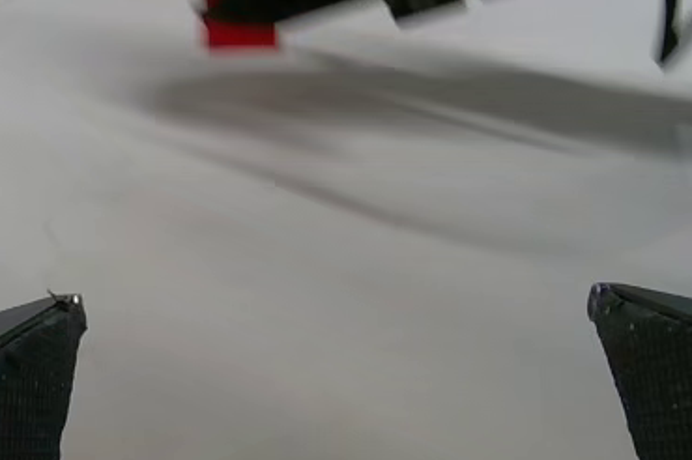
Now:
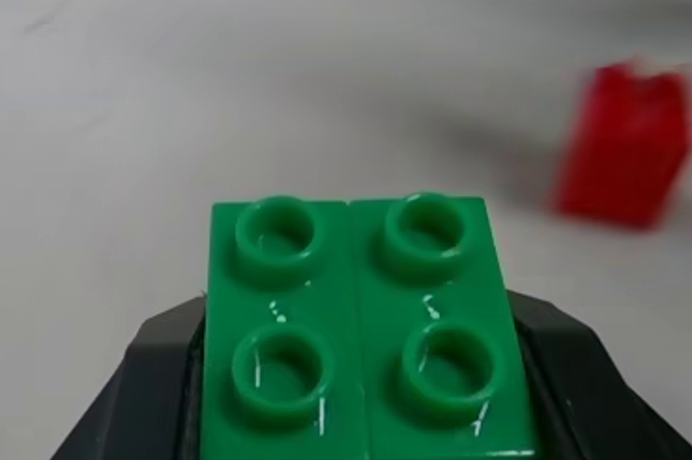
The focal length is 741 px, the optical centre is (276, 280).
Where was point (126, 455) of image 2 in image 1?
on the gripper
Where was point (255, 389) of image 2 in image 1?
moved
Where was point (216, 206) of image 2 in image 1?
moved
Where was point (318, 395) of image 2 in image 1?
moved
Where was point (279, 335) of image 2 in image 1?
moved
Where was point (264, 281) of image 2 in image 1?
moved
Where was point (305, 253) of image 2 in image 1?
moved
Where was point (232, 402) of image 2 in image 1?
on the gripper
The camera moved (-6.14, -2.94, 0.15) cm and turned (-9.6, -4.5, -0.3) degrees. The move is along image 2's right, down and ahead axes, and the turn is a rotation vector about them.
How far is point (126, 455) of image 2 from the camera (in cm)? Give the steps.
Same point in image 1: it moves with the camera, so can't triangulate
Estimated depth ≈ 6.3 cm
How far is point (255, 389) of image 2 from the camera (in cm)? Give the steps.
Same point in image 1: it moved, so can't triangulate
Estimated depth ≈ 7.2 cm
